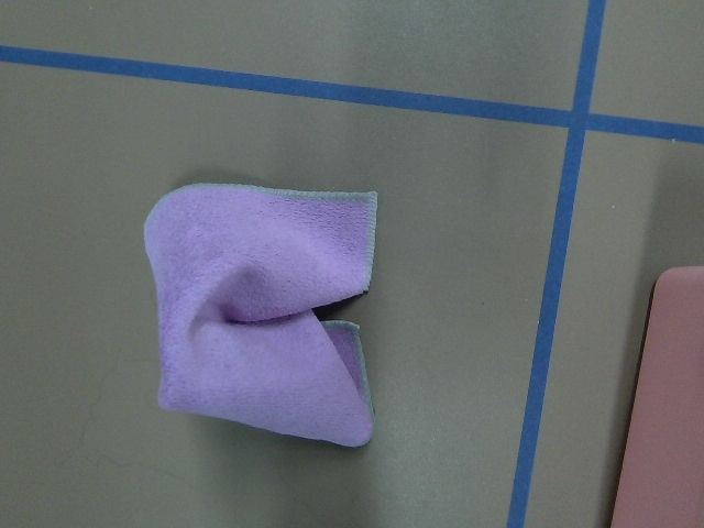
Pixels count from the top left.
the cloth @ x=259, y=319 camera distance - 285 mm.
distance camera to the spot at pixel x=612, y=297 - 311 mm.
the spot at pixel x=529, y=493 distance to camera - 319 mm.
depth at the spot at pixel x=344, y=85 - 318 mm.
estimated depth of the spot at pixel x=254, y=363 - 247 mm.
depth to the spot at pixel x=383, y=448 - 325 mm.
